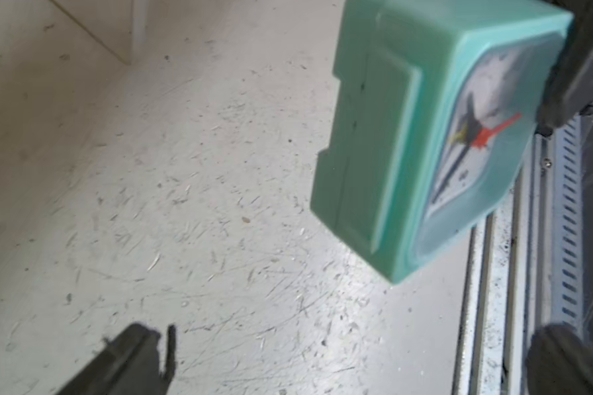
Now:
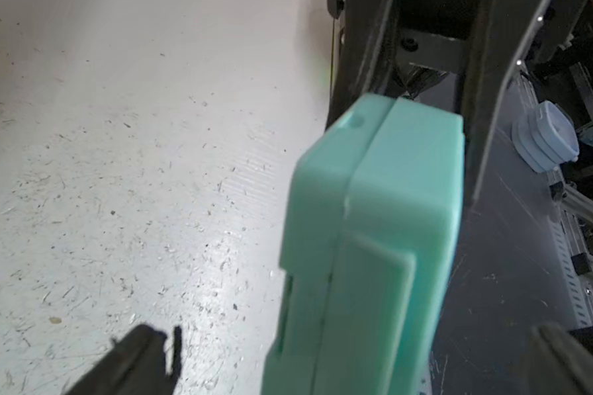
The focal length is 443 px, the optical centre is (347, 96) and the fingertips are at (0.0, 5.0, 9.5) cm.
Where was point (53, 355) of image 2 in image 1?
[244, 247]
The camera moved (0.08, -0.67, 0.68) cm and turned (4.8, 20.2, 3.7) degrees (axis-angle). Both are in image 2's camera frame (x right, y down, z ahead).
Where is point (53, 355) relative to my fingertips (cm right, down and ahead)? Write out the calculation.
In image 1: (244, 247)
Lens distortion: small, but non-square pixels can throw off triangulation
Estimated depth ≈ 24.9 cm
Right of the camera ≈ -16.6 cm
Down from the camera ≈ 13.7 cm
Offset = (right, down, depth) − fingertips = (-16.6, 13.7, 24.9) − (0.0, 5.0, 9.5) = (-16.6, 8.7, 15.4) cm
Is that point where the fingertips would close? no
